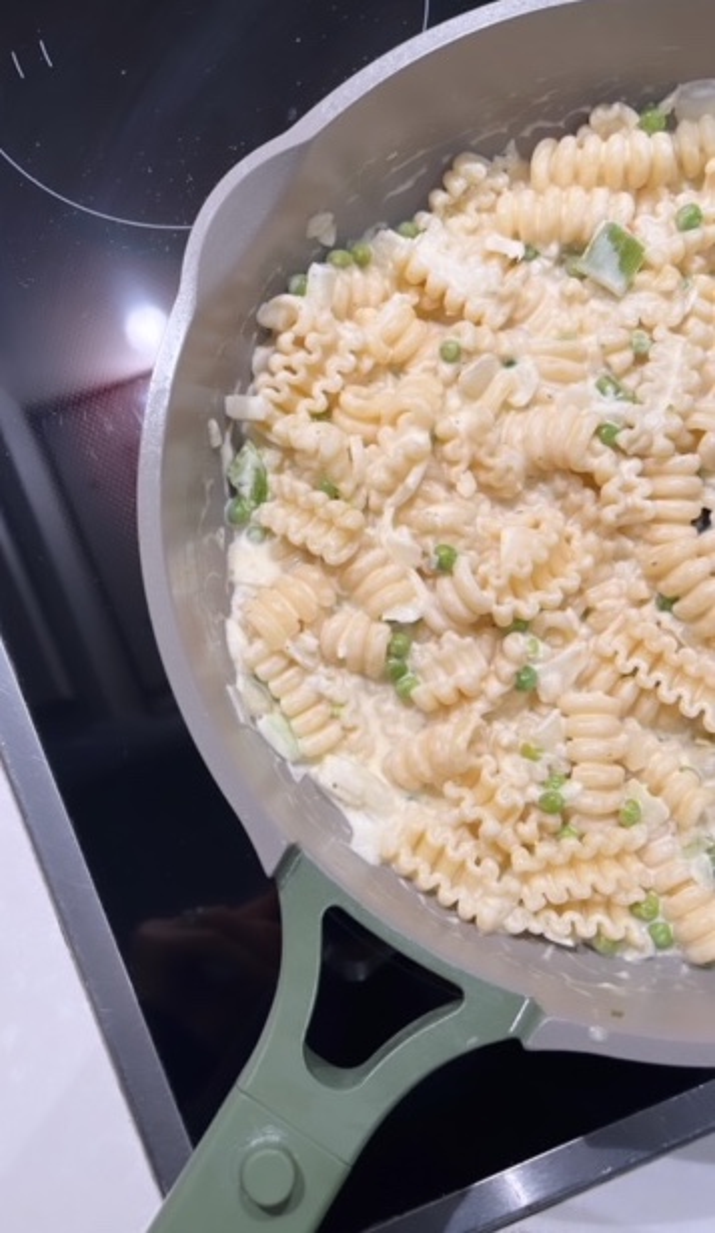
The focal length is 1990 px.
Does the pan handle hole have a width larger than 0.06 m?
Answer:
Nope
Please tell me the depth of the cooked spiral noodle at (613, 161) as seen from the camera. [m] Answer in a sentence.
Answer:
The camera's distance to the cooked spiral noodle at (613, 161) comes out to 0.522 m.
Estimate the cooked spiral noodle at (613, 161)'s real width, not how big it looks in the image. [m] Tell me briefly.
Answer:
The cooked spiral noodle at (613, 161) is roughly 0.015 m across.
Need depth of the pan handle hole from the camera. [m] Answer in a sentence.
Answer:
The pan handle hole has a depth from the camera of 0.510 m.
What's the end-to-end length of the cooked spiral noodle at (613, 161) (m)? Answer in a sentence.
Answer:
At full length, the cooked spiral noodle at (613, 161) measures close to 0.048 m.
